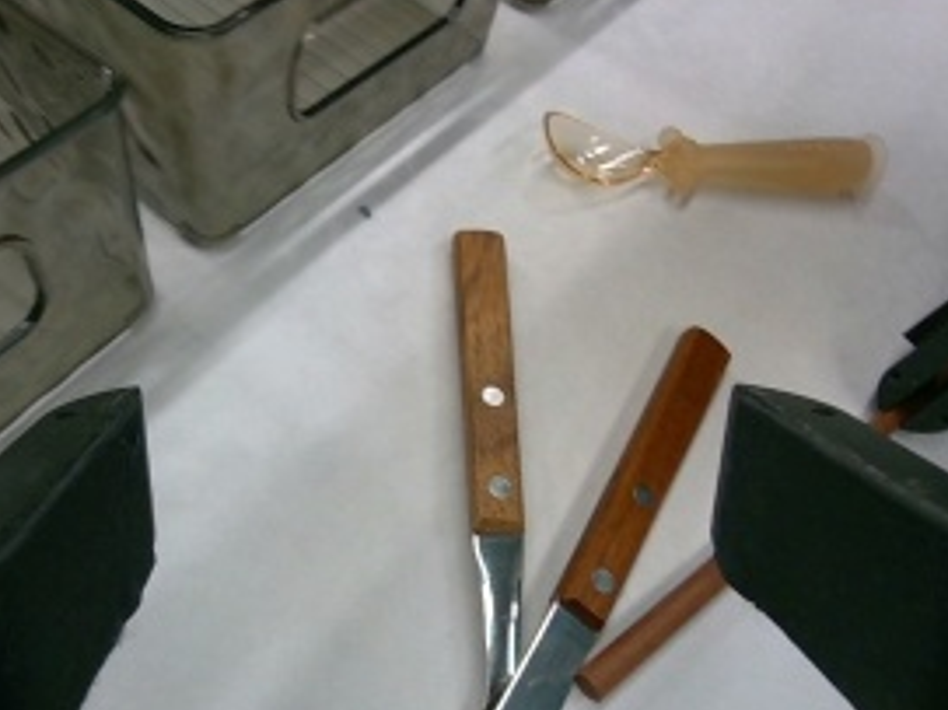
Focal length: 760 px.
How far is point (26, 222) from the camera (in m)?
0.153
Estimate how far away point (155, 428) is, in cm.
20.2
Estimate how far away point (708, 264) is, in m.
0.257
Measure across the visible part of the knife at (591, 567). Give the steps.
Real size ≈ 1.4 cm
Edge pixels: (572, 558), (622, 583)
Size in pixels = √((622 - 572)² + (583 - 558)²) = 56 px
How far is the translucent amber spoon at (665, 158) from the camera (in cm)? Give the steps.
Real size ≈ 11.6 cm
Edge pixels: (551, 150), (872, 175)
Size in pixels = √((872 - 551)² + (175 - 150)²) = 322 px
Depth = focal length × real size / size in pixels = 760 × 11.6 / 322 = 27.4 cm
